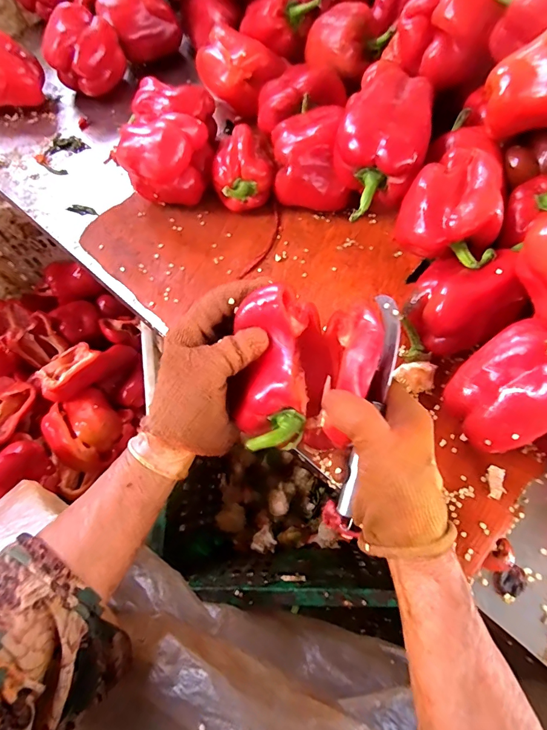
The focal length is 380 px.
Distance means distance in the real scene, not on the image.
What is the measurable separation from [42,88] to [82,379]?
41.9 centimetres

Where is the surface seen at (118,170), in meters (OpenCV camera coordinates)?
(-0.206, -0.258, 0.507)

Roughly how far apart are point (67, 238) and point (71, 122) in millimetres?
213

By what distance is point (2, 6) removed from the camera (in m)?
0.618

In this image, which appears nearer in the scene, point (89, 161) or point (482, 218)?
point (482, 218)

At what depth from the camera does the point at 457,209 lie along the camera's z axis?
31.6cm

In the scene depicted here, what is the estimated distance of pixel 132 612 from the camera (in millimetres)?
306

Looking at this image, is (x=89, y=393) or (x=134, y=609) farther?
(x=89, y=393)

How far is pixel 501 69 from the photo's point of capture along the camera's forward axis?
325 mm

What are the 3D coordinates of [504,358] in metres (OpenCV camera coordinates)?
(0.175, -0.005, 0.289)

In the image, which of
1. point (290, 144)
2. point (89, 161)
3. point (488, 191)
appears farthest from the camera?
point (89, 161)

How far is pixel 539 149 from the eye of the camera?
0.366 metres

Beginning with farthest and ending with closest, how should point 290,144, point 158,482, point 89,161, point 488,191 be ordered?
point 89,161
point 290,144
point 488,191
point 158,482

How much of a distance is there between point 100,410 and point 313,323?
1.299 ft

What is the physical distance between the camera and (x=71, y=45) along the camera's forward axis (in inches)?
19.06

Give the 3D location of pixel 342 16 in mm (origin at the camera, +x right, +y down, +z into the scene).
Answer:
(80, -406, 445)

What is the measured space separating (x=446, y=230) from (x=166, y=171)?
0.283 metres

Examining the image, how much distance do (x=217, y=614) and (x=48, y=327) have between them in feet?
1.826

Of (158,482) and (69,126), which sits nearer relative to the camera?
(158,482)

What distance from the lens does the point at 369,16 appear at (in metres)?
0.441

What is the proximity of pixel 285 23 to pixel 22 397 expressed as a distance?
2.018 feet

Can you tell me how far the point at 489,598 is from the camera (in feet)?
0.991

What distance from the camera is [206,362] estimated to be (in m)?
0.290
